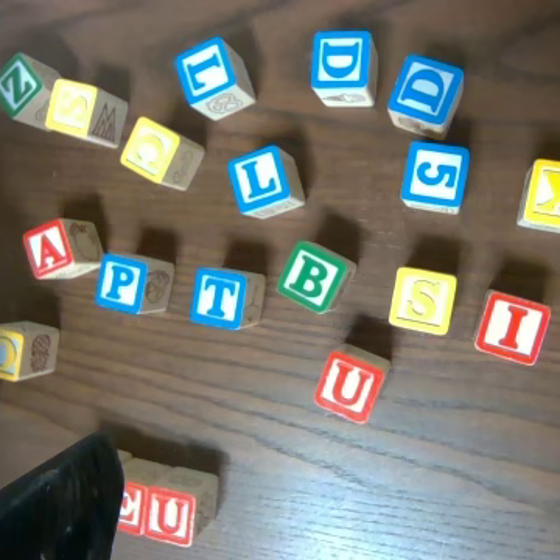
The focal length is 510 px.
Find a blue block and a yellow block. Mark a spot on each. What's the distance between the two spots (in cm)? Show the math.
Blue block: pixel (218, 290), depth: about 27.6 cm
Yellow block: pixel (425, 288), depth: about 25.3 cm
Gap in the image plane: about 10.9 cm
Depth gap = 27.6 - 25.3 = 2.3 cm
Total distance = sqrt(gap in the image plane^2 + depth gap^2) = sqrt(10.9^2 + 2.3^2) = 11.1 cm
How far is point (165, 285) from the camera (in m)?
0.31
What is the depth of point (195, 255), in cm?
31.2
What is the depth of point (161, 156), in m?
0.28
